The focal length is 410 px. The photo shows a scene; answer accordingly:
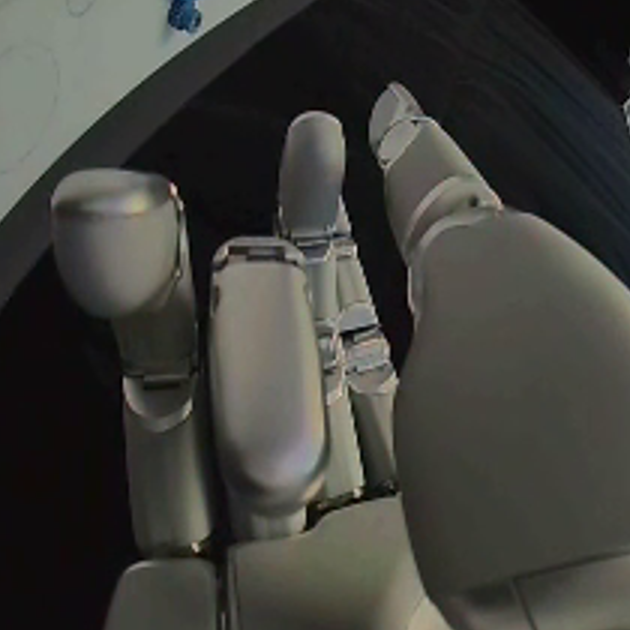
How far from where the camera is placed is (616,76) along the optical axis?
2.090 metres

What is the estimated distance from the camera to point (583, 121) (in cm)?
167.9

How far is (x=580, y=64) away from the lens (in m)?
2.002

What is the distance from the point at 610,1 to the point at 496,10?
3.587 ft

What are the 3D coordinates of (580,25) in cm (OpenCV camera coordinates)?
(171.5, -158.2, 199.4)

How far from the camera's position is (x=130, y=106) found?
0.316 metres

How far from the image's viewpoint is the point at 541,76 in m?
1.648

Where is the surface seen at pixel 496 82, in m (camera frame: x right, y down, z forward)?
(0.722, -0.775, 1.421)

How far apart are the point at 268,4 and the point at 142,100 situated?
21.3cm

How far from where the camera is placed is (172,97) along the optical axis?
37.2 cm

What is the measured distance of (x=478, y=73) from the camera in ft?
4.534

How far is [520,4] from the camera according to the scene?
76.65 inches

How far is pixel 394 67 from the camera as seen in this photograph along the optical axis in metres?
1.168

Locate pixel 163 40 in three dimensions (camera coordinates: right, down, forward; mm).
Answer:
(-131, -168, 290)
